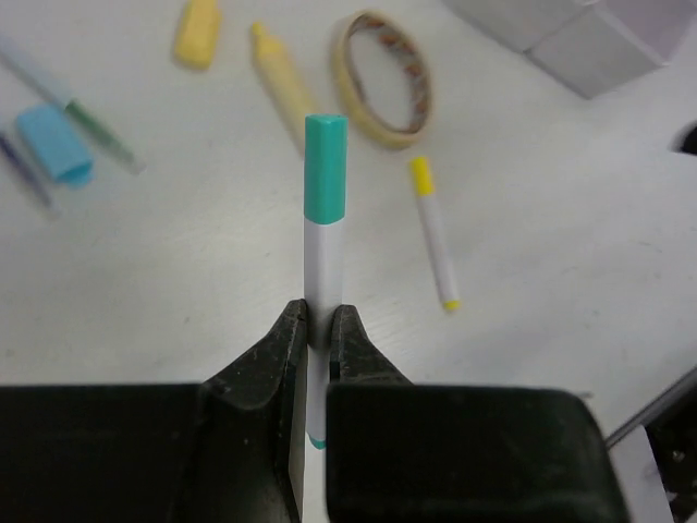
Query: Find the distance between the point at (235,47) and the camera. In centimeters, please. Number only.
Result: 29.8
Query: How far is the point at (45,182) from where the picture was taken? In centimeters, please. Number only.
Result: 24.7
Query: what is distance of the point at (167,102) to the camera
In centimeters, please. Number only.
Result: 27.8
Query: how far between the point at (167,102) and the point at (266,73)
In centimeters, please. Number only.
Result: 7.0
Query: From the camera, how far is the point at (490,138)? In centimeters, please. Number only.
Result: 37.4
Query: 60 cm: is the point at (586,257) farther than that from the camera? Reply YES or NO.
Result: NO
